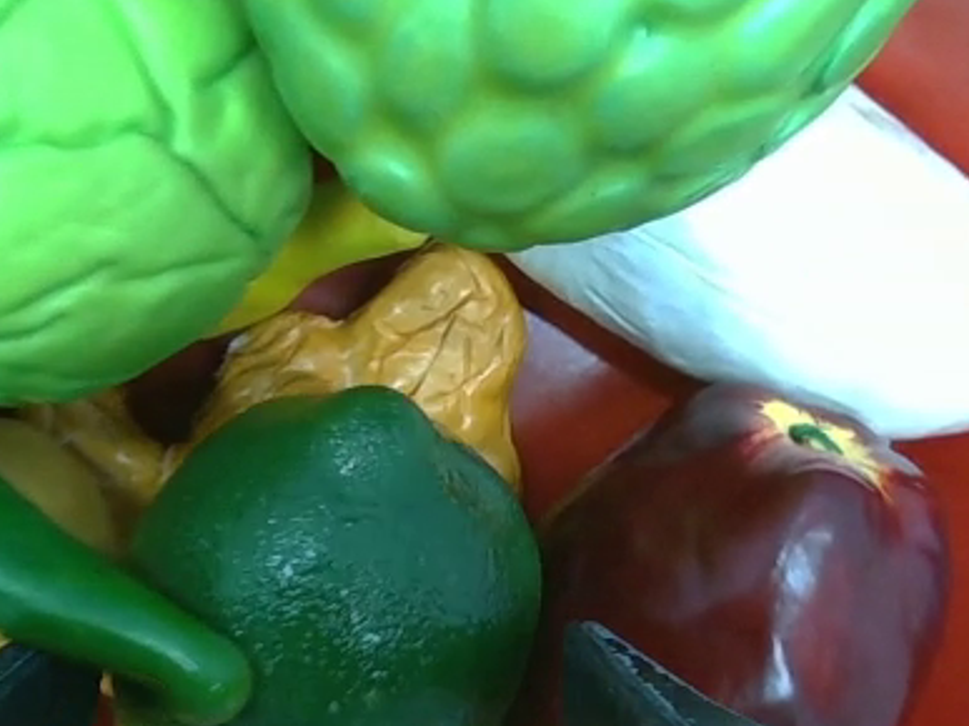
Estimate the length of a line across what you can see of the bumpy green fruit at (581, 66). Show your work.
Real span ≈ 6.3 cm
Opposite edges: (274, 66), (862, 66)
Span in pixels = 862 − 274 = 588 px
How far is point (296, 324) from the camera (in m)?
0.18
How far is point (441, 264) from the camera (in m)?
0.18
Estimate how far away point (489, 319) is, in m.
0.18
